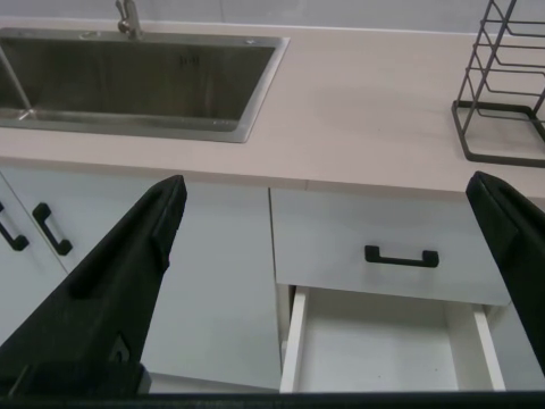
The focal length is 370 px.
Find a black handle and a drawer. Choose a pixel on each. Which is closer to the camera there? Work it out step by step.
Black handle: at (40, 214), depth ≈ 54.2 cm
Drawer: at (374, 342), depth ≈ 72.0 cm
Depths: 54.2 < 72.0
Closer to the camera: black handle
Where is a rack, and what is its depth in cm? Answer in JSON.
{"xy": [520, 38], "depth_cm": 87.9}
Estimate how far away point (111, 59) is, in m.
0.837
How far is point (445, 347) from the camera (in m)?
0.712
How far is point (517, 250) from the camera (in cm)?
10.4
